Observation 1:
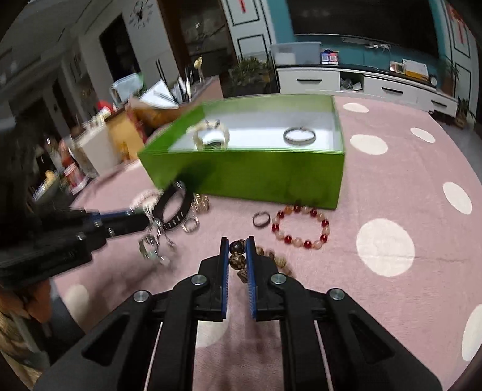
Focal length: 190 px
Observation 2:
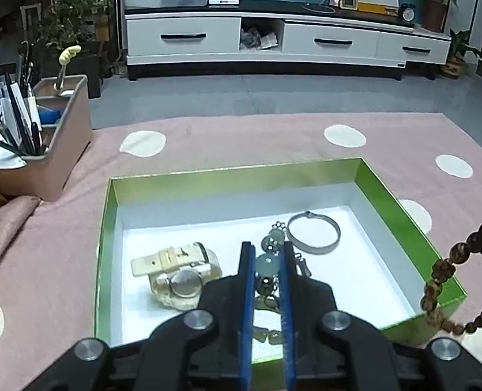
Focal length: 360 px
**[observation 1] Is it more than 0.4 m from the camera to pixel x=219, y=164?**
No.

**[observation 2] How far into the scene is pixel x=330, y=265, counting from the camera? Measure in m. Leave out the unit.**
0.36

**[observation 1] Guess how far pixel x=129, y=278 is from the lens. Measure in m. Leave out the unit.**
0.18

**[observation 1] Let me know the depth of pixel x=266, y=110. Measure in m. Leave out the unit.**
0.34

